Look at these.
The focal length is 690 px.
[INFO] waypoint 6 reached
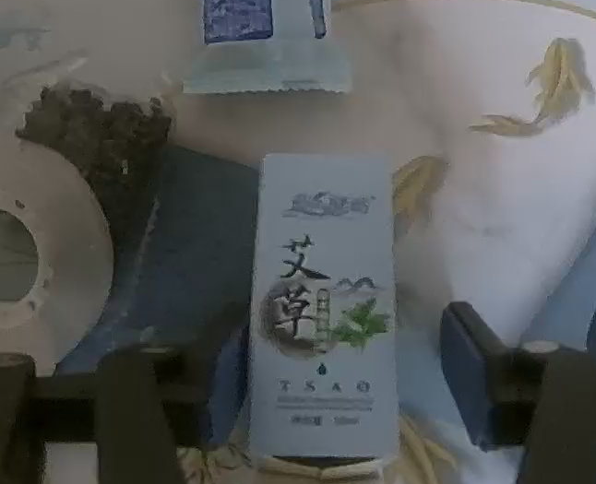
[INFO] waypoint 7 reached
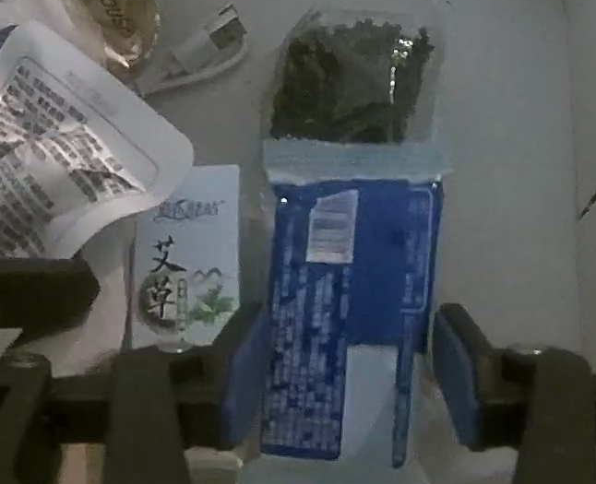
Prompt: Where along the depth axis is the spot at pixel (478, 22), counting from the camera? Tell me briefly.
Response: Looks like 24.4 cm.

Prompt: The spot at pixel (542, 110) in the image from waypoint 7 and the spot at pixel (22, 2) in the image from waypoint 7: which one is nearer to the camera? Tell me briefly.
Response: The nearer one is the spot at pixel (22, 2) in the image from waypoint 7.

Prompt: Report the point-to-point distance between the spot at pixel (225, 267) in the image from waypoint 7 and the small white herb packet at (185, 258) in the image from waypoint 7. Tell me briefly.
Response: About 1.2 cm apart.

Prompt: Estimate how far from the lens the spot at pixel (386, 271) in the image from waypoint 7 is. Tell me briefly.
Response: The depth is 13.0 cm.

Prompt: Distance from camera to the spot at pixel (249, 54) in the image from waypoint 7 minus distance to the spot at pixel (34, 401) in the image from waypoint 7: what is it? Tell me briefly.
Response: The spot at pixel (249, 54) in the image from waypoint 7 is 16.3 cm farther back.

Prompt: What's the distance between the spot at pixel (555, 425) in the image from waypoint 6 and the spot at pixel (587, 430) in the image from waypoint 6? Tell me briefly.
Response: Around 0.4 cm.

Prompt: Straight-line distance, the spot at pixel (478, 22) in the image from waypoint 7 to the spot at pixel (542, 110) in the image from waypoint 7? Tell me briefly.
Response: approx 4.4 cm

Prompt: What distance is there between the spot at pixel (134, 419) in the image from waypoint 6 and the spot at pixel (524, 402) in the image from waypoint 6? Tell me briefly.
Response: My estimate is 5.7 cm.

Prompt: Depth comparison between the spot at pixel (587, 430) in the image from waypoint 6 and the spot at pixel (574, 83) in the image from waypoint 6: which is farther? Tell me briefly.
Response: It would be the spot at pixel (574, 83) in the image from waypoint 6.

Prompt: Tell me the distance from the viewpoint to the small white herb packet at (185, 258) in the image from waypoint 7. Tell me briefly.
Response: About 19.1 cm from the camera.

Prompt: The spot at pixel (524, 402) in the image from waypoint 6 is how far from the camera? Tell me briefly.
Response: It's 9.8 cm away.

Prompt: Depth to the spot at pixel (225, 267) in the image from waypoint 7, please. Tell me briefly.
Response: The depth is 18.9 cm.

